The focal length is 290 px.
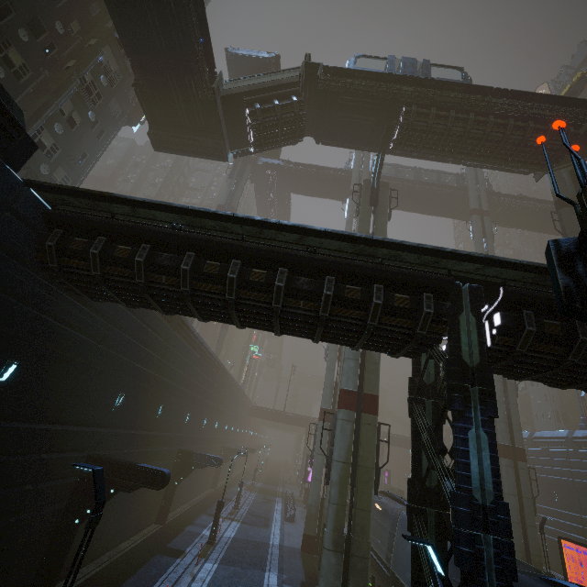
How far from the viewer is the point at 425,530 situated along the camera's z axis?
7.86 meters

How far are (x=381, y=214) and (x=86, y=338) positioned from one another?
2018 centimetres

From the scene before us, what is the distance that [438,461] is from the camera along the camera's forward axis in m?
7.41

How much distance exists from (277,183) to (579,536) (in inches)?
2132

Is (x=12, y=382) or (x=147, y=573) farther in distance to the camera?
(x=147, y=573)

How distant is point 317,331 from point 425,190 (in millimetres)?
39776

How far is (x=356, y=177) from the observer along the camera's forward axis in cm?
3909

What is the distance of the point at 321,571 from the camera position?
13.2 m

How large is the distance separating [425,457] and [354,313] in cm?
506

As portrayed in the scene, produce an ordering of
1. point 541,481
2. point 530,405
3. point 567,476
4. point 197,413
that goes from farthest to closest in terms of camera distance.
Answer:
point 530,405, point 541,481, point 567,476, point 197,413

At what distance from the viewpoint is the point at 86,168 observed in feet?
76.6

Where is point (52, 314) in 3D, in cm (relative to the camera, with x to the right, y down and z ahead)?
(-797, 68, 971)

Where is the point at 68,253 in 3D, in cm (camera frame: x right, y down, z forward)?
(-663, -117, 864)

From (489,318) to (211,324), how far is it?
173ft

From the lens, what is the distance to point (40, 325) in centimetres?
932

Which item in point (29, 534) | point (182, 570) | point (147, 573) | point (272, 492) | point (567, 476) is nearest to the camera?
point (29, 534)

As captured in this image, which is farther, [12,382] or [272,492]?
[272,492]

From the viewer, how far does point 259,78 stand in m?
20.8

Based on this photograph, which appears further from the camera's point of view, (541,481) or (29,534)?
(541,481)

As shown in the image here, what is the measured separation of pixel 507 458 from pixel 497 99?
27597 millimetres

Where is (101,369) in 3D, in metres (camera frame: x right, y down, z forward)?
(-8.36, 3.29, 12.77)

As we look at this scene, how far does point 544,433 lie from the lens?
36812mm

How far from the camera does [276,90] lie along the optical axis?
2067cm
